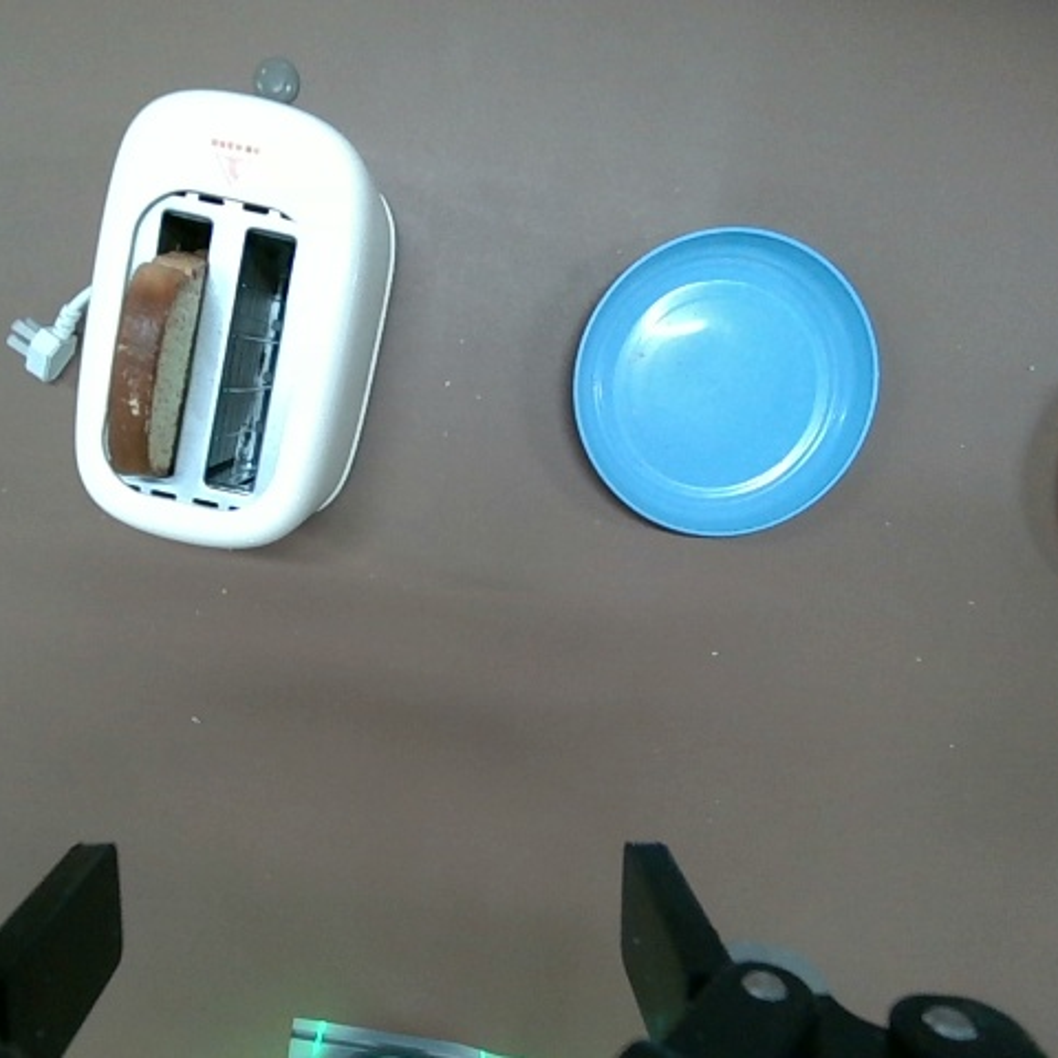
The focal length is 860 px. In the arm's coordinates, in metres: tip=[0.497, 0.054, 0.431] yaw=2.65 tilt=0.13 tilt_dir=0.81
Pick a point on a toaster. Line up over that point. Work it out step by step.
Toaster: at (241, 181)
Going straight down, the gripper lands at: (434, 494)
Offset right in the picture ≈ -0.084 m
Offset up in the picture ≈ 0.178 m
Picture right, in the arm's axes = (cos(yaw), sin(yaw)) = (cos(2.65), sin(2.65)) = (-0.882, 0.472)
Picture up, in the arm's axes = (-sin(yaw), cos(yaw)) = (-0.472, -0.882)
Move = offset right × picture right + offset up × picture up = -0.084 × (-0.882, 0.472) + 0.178 × (-0.472, -0.882) = (-0.010, -0.197) m
New position = tip + move = (0.497, 0.054) + (-0.010, -0.197) = (0.487, -0.143) m
Distance to move = √((-0.010)² + (-0.197)²) = 0.197 m
Lined up before the move (within 0.02 m)? 0.197 ≥ 0.02, so no
